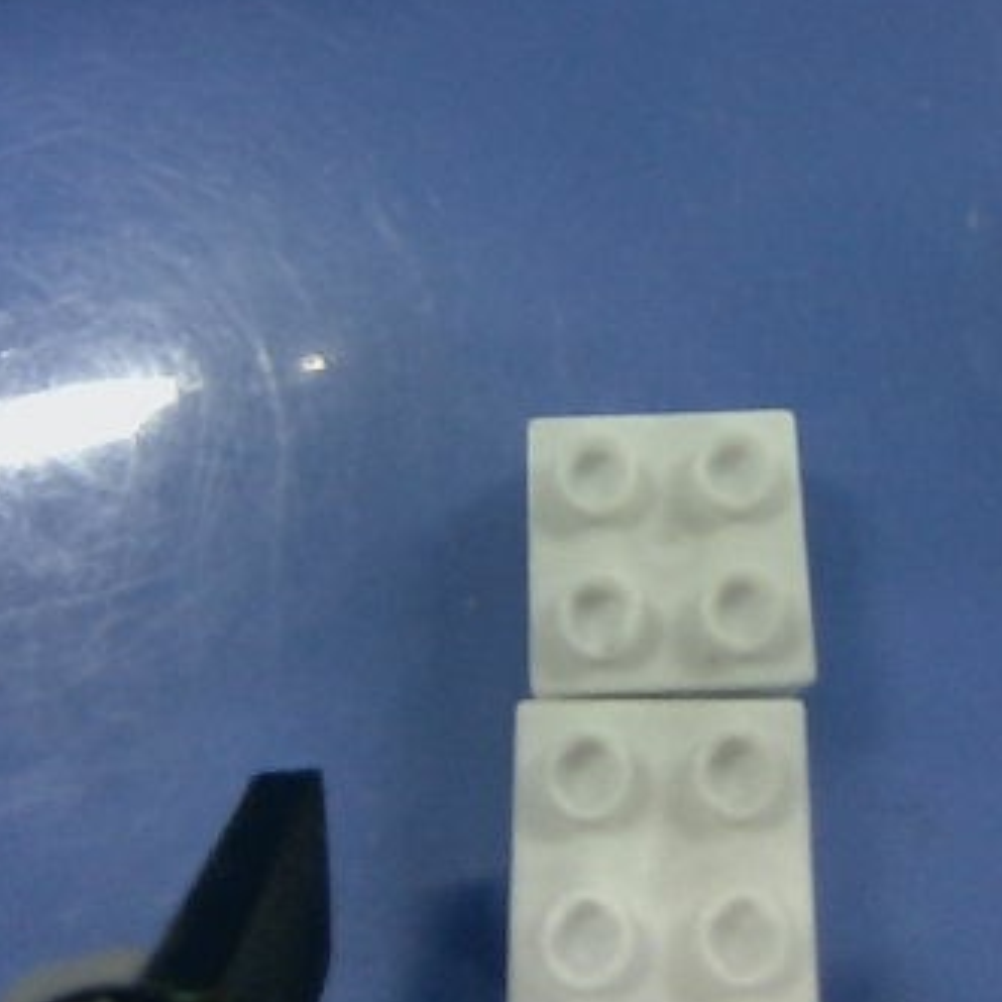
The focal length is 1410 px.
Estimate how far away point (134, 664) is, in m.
0.175
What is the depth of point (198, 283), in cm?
19.5
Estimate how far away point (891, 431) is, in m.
0.189
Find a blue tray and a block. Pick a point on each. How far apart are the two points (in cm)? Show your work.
Blue tray: at (267, 43), depth ~ 21.0 cm
Block: at (664, 897), depth ~ 15.0 cm
Offset across the image ~ 11.7 cm
Depth offset = 21.0 - 15.0 = 6.0 cm
Straight-line distance = sqrt(offset across the image**2 + depth offset**2) = sqrt(11.7**2 + 6.0**2) = 13.1 cm
